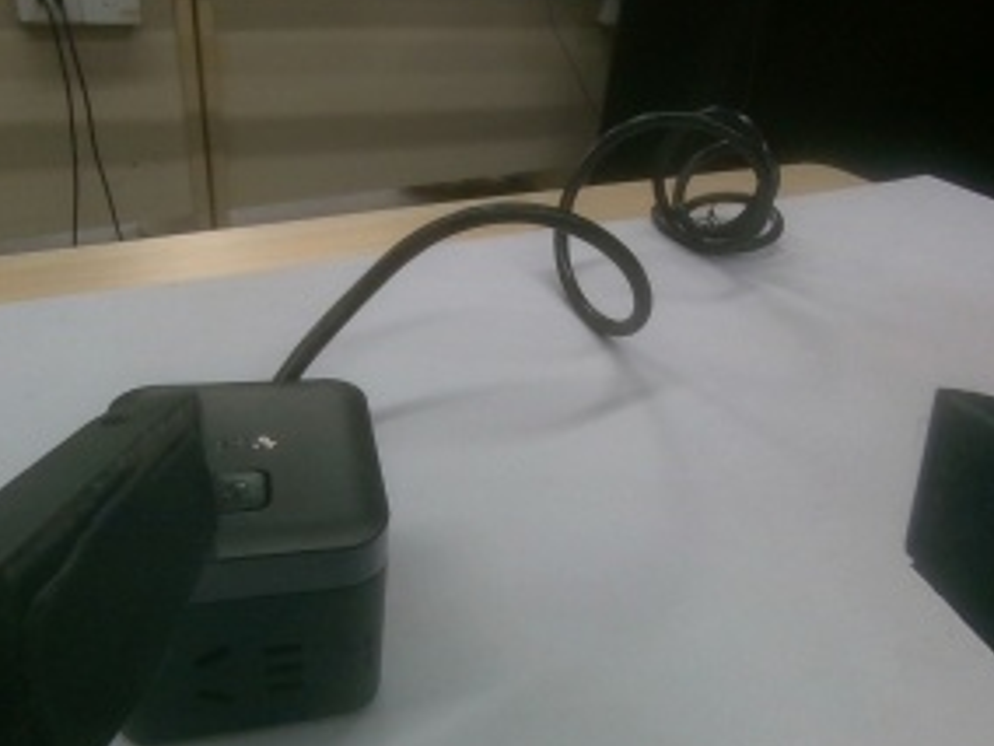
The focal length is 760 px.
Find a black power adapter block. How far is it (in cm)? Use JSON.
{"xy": [274, 646], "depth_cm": 15.9}
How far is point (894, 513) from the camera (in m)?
0.262
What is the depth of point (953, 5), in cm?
97.6
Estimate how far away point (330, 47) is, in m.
1.399
